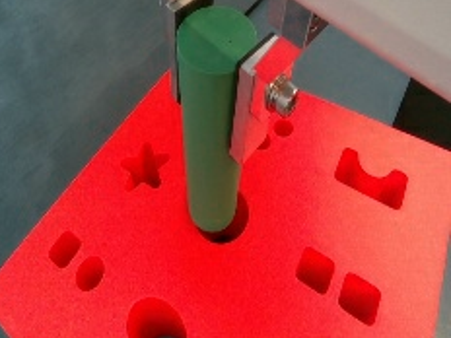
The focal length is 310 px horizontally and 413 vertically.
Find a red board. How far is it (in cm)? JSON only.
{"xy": [325, 305], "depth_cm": 16.3}
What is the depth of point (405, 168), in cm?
20.3
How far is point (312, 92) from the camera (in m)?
0.325
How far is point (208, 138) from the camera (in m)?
0.133
